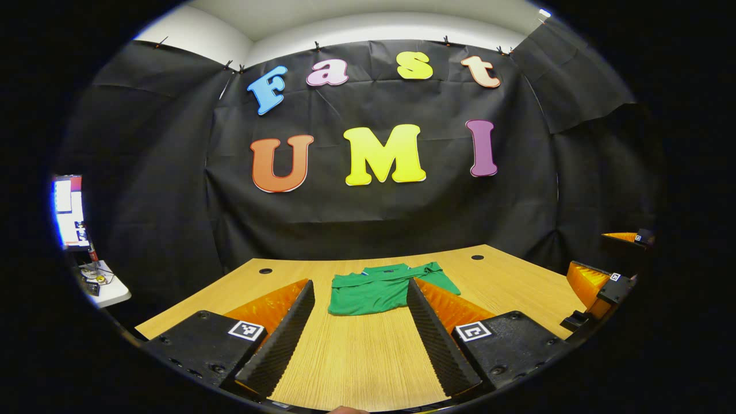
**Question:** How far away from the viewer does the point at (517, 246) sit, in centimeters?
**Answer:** Close to 67.0 centimeters.

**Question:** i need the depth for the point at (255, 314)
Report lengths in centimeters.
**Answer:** Its depth is about 7.5 centimeters.

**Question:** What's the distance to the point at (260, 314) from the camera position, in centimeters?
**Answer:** 7.6 centimeters from the camera.

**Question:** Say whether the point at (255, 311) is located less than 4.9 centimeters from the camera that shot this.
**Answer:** No.

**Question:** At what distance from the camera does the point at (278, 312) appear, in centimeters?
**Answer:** Depth: 8.3 centimeters.

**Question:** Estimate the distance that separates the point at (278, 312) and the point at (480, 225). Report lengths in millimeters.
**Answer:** Close to 889 millimeters.

